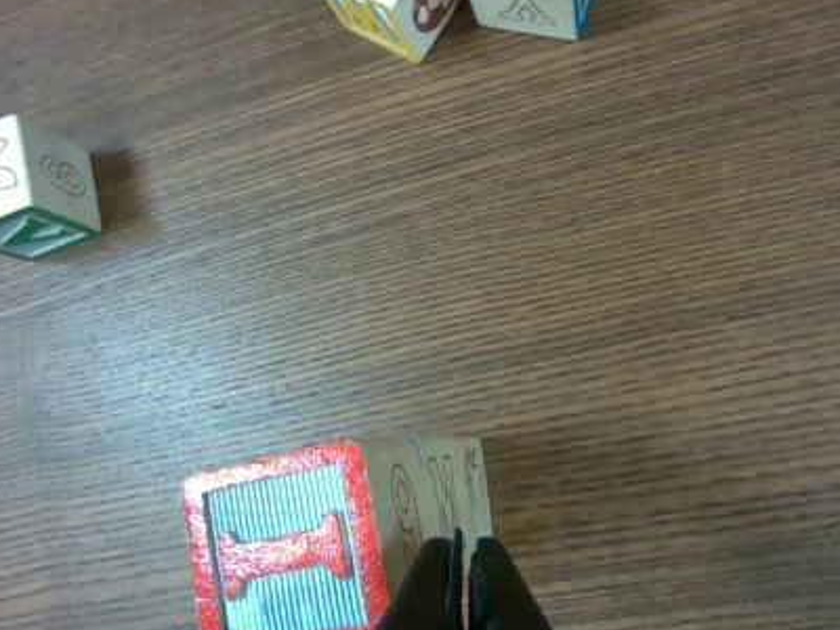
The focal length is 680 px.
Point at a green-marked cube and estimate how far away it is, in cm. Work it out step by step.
Position in the image: (19, 192)
Opposite edges: (6, 119), (29, 257)
Apparent size = √((29 − 6)² + (257 − 119)²) = 140 px
Real size ≈ 4.4 cm
Depth = focal length × real size / apparent size = 680 × 4.4 / 140 = 21.4 cm
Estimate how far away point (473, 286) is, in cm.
19.3
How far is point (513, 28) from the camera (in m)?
0.199
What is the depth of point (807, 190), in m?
0.178
